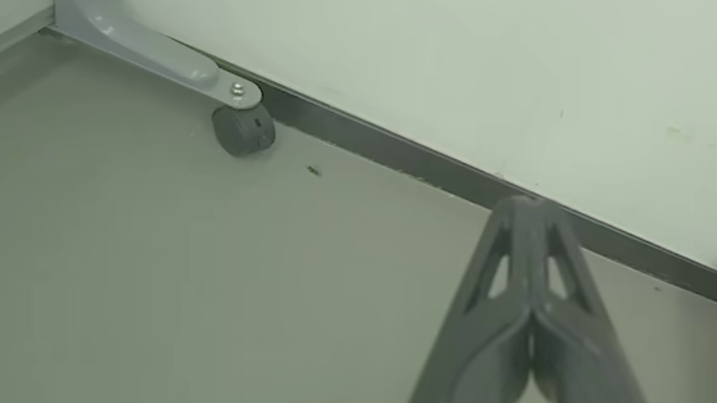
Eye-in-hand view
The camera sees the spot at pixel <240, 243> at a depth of 0.655 m.
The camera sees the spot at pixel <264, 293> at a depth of 0.625 m.
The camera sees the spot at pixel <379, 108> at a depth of 0.725 m.
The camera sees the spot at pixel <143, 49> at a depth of 0.691 m.
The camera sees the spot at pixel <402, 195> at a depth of 0.750 m.
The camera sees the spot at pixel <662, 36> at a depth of 0.560 m.
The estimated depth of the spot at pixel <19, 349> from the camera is 0.545 m.
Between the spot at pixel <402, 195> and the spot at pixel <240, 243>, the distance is 0.194 m.
